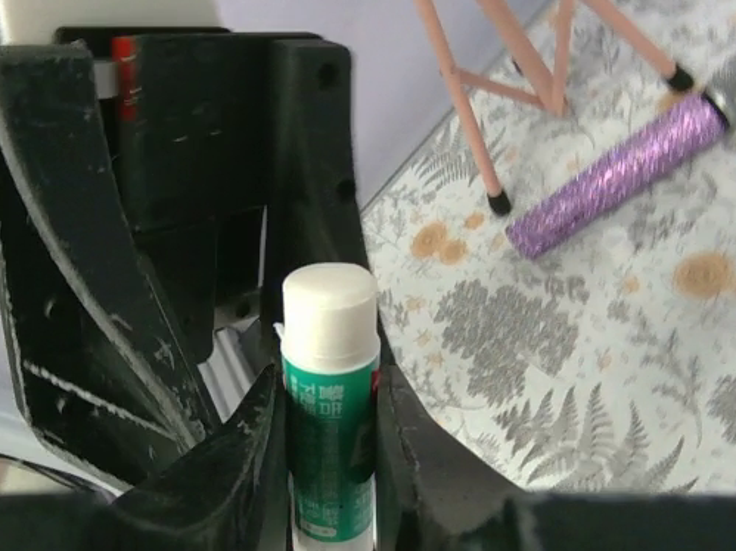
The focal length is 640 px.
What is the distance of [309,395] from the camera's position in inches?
4.60

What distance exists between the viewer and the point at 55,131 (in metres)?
0.130

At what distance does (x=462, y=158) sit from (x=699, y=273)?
1.011 ft

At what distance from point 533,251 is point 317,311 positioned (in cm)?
48.2

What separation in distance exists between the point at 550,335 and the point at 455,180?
0.795 ft

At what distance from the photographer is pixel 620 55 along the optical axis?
65.1 cm

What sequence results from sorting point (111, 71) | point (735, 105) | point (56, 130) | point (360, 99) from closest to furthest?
1. point (56, 130)
2. point (111, 71)
3. point (735, 105)
4. point (360, 99)

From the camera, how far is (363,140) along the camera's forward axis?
840mm

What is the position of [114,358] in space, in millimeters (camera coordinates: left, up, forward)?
(64, -21, 156)

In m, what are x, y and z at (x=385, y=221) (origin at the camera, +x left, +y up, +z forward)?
(-0.020, 0.063, 0.755)

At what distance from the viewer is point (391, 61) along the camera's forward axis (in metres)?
0.807

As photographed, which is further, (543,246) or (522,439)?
(543,246)

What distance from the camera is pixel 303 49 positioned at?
0.170m

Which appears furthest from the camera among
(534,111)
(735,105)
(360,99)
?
(360,99)

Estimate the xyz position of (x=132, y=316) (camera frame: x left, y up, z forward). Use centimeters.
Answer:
(5.2, -0.9, 13.8)

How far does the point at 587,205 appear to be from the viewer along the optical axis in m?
0.548

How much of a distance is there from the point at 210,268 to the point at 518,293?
0.433 metres

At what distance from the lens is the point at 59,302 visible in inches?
6.05

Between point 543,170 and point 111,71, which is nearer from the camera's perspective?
point 111,71

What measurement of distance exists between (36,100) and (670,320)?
1.506 ft

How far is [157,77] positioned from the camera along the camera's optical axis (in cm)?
15.5

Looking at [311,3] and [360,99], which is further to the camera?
[360,99]

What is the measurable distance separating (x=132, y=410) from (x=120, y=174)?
60 millimetres
